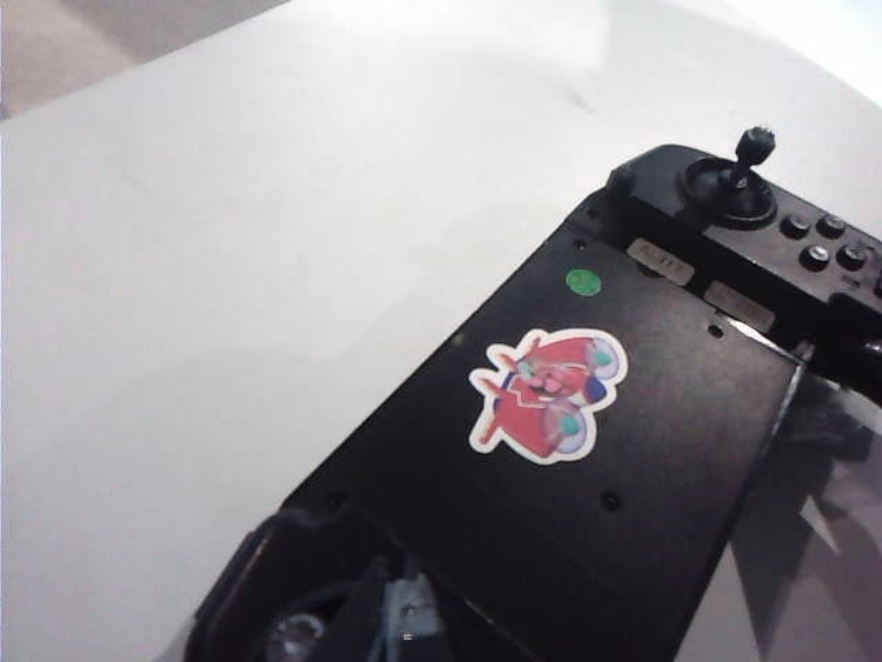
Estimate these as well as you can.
How far am I from the controller @ (534, 502), measured at the fingertips? Tell me briefly. From the end effector fingertips to the controller @ (534, 502) it is 2 in.
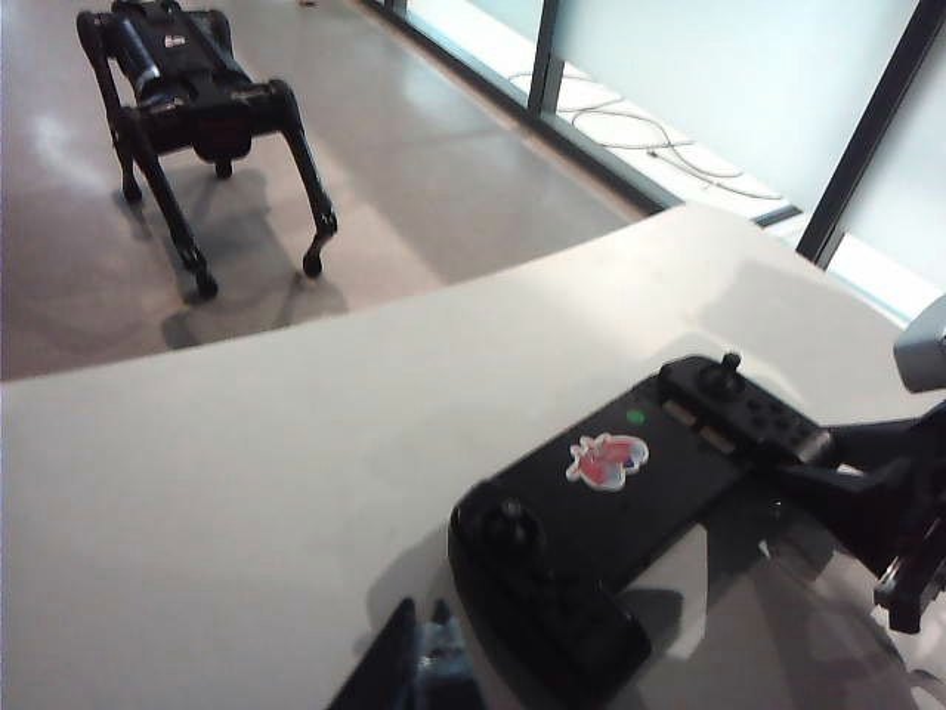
How far am I from the controller @ (553, 536), measured at the fingertips? Tell me briefly. From the end effector fingertips to the controller @ (553, 536) it is 9 in.
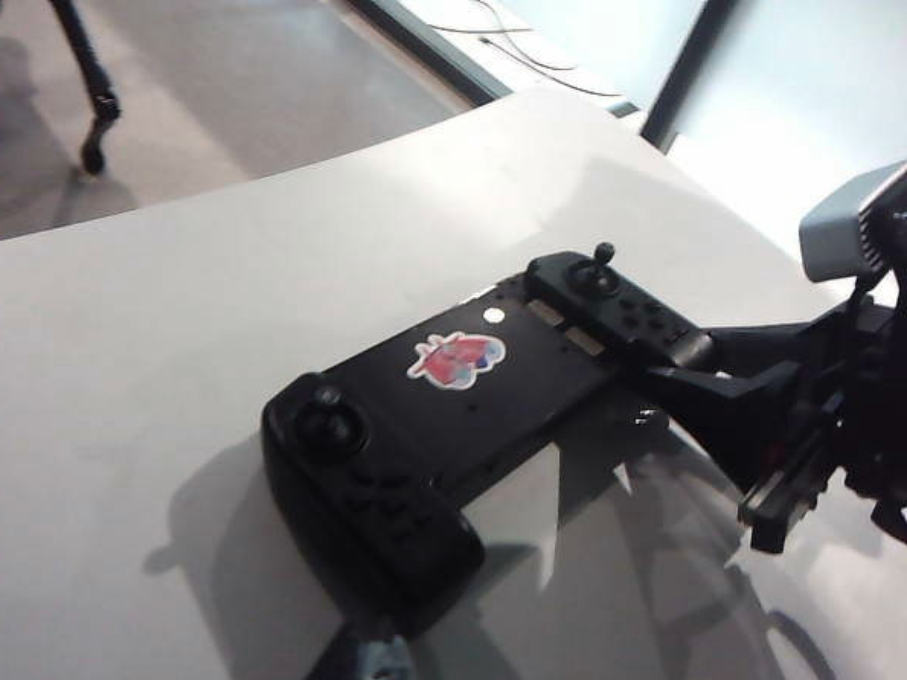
How far am I from the red sticker, measured at the fingertips? Tell me briefly. From the end effector fingertips to the red sticker it is 9 in.
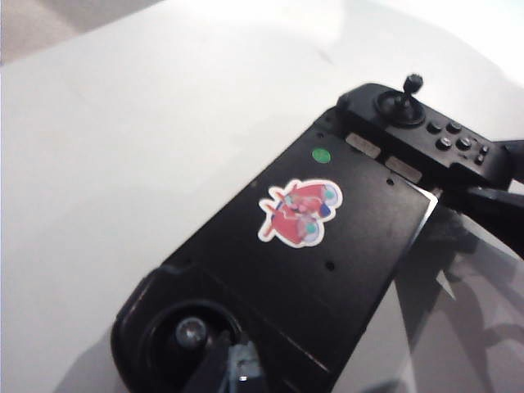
How far am I from the controller @ (263, 304), measured at the fingertips? Tell me briefly. From the end effector fingertips to the controller @ (263, 304) it is 2 in.
